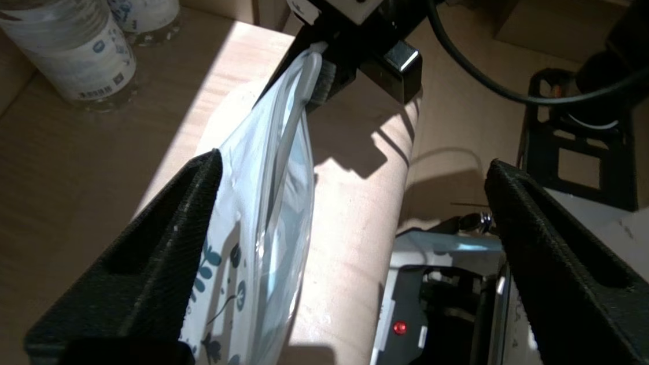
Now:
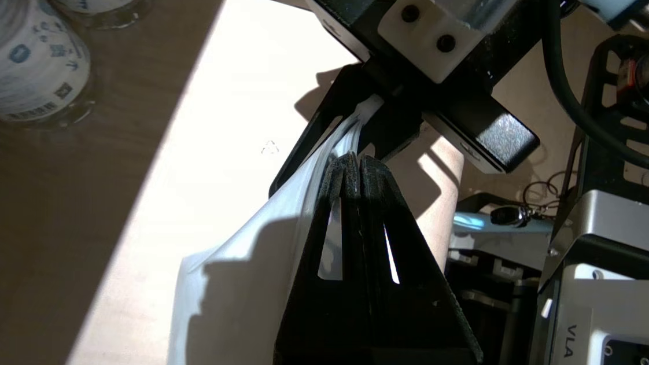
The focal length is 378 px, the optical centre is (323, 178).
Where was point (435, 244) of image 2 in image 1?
[387, 196]
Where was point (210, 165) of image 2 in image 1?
[218, 137]
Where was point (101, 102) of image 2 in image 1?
[139, 94]
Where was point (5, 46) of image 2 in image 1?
[92, 40]
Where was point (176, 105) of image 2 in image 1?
[194, 97]
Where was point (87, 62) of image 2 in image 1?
[135, 61]
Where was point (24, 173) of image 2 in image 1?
[81, 140]
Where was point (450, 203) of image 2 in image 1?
[398, 171]
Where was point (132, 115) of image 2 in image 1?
[161, 103]
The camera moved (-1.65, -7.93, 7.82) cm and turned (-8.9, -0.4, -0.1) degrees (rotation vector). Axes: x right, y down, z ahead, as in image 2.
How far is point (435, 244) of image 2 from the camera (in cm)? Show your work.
In image 1: (387, 196)
Lens distortion: small
Without the rotation = (387, 196) rotated by (8.9, 0.4, 0.1) degrees = (390, 137)
Disparity in y = 137 − 244 = -107 px
Pixels from centre = 137 − 178 = -41 px
Depth = (focal length × move down − pixels from centre × move ahead) ÷ disparity = (378 × (-7.93) − (-41) × 7.82) ÷ (-107) = (-2997.54 − (-320.62)) ÷ (-107) = -2676.92 ÷ (-107) = 25.0 cm
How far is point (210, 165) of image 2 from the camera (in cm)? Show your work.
In image 1: (218, 137)
Lens distortion: small
Without the rotation = (218, 137) rotated by (8.9, 0.4, 0.1) degrees = (218, 76)
Disparity in y = 76 − 165 = -89 px
Pixels from centre = 76 − 178 = -102 px
Depth = (focal length × move down − pixels from centre × move ahead) ÷ disparity = (378 × (-7.93) − (-102) × 7.82) ÷ (-89) = (-2997.54 − (-797.64)) ÷ (-89) = -2199.9 ÷ (-89) = 24.7 cm
